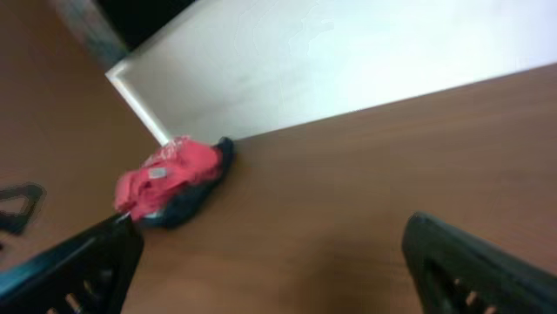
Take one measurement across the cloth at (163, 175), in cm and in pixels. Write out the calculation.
Physical size ≈ 26.0 cm
Endpoints: (114, 204), (212, 148)
Apparent size = √((212 - 114)² + (204 - 148)²) = 113 px
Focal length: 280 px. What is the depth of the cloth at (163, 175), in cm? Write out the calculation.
Distance from the camera = focal length × physical size / apparent size = 280 × 26.0 / 113 = 64.4 cm
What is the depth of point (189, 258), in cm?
52.5
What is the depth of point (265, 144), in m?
0.77
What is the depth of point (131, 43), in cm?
97.1
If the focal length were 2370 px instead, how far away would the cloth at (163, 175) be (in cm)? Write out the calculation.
Distance from the camera = focal length × physical size / apparent size = 2370 × 26.0 / 113 = 545.3 cm
